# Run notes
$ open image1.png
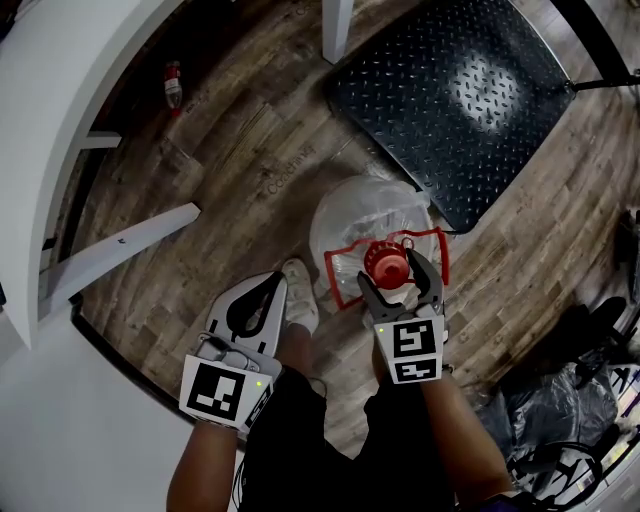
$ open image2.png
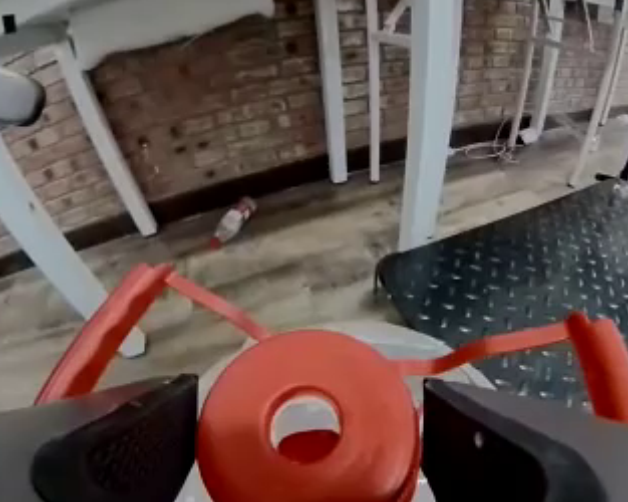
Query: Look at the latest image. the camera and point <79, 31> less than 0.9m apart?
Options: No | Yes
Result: Yes
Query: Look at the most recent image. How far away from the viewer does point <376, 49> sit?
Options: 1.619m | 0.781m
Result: 0.781m
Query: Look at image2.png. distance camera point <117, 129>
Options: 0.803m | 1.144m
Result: 0.803m
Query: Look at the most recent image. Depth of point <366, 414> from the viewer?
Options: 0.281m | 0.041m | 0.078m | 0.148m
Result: 0.078m
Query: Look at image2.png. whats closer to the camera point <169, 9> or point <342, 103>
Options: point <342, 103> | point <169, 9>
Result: point <169, 9>
